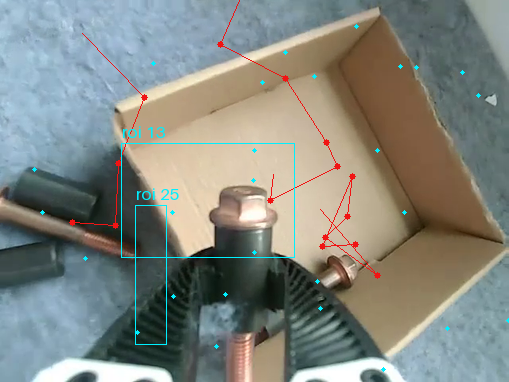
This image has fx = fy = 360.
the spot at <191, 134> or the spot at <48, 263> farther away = the spot at <191, 134>
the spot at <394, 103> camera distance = 215 mm
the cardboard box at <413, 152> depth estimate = 220 mm
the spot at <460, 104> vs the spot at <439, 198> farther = the spot at <460, 104>
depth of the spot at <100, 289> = 176 mm
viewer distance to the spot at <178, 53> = 212 mm
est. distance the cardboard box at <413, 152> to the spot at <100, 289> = 191 mm
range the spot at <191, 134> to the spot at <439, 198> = 153 mm
